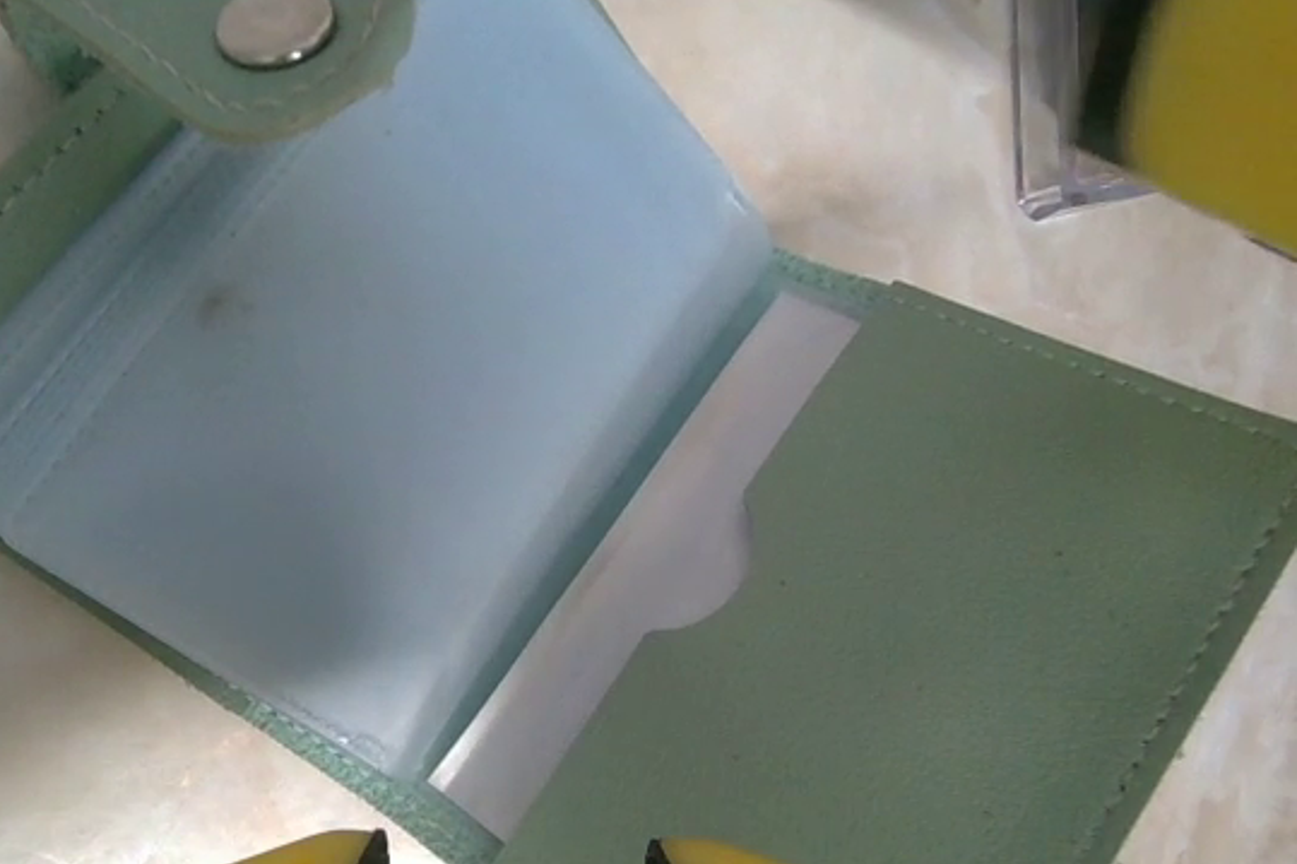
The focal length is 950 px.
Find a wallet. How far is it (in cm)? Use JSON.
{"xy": [386, 364], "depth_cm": 11.1}
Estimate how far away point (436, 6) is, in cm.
10.9
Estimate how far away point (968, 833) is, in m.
0.104
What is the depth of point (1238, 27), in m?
0.061
